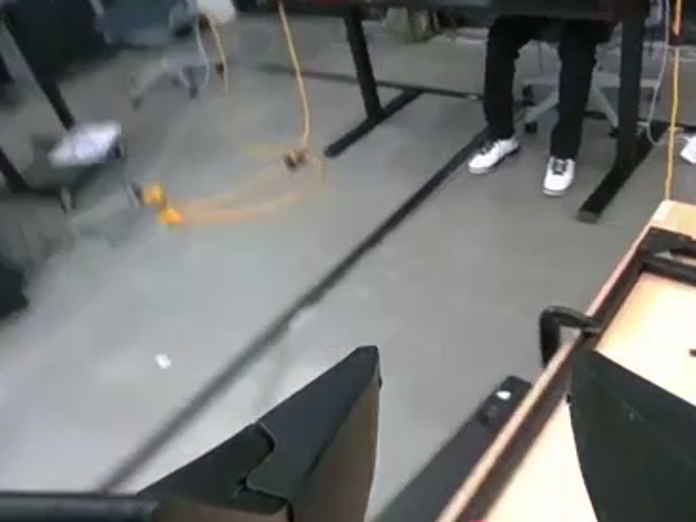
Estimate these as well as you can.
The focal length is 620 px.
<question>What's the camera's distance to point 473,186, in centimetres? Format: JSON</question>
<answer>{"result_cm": 258.1}</answer>
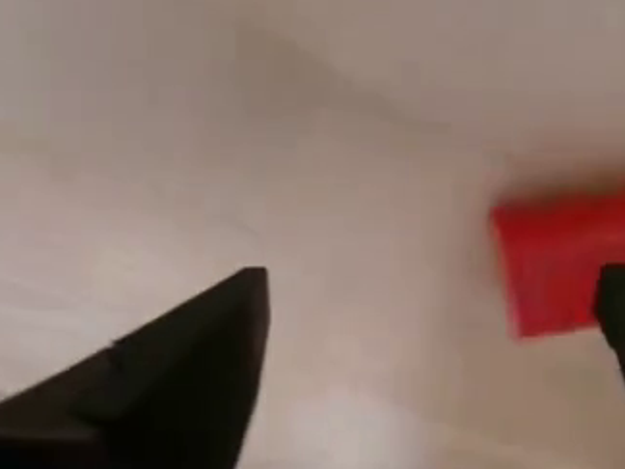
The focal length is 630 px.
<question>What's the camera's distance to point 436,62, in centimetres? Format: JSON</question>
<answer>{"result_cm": 12.0}</answer>
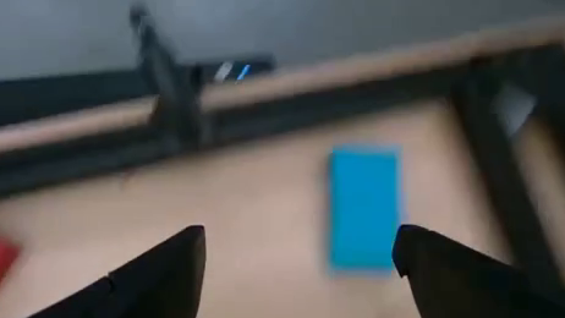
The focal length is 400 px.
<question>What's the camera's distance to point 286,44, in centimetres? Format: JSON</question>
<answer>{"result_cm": 119.6}</answer>
